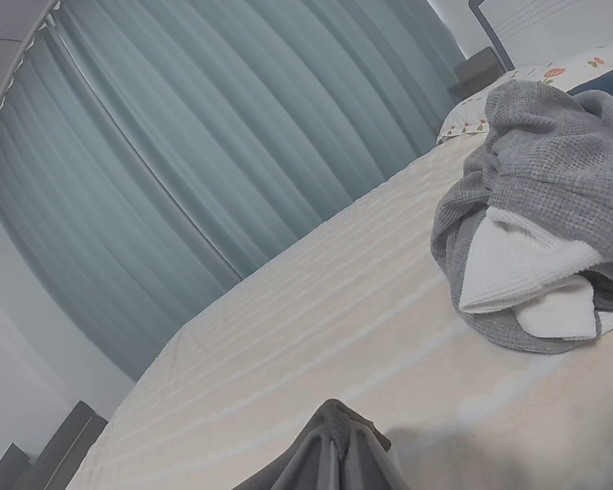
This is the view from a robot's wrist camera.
1. Which of point (339, 362) or point (206, 195) is the shorter distance from the camera? Tell me briefly.
Closer: point (339, 362)
2. Has point (538, 190) got more than 0.06 metres of space between it and the camera?
Yes.
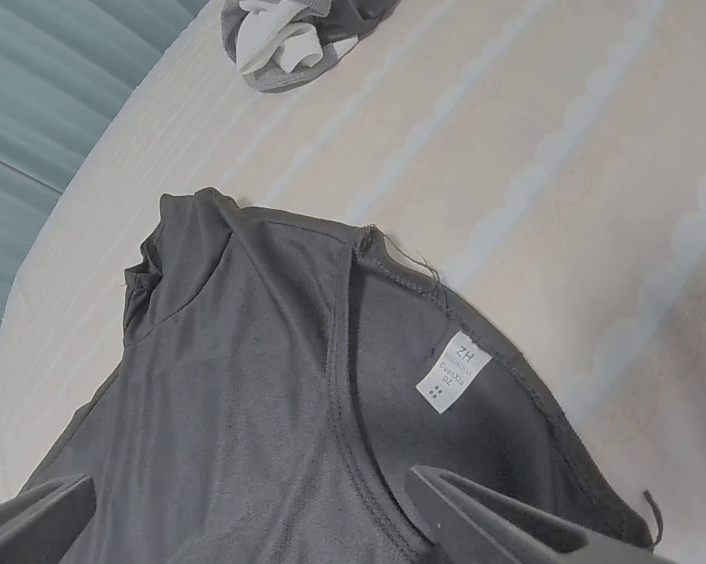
3. Which of point (293, 321) or point (542, 262) is the shorter distance from the camera? Tell me briefly.
Closer: point (542, 262)
4. Has point (13, 128) got more than 1.9 metres of space between it and the camera?
No.
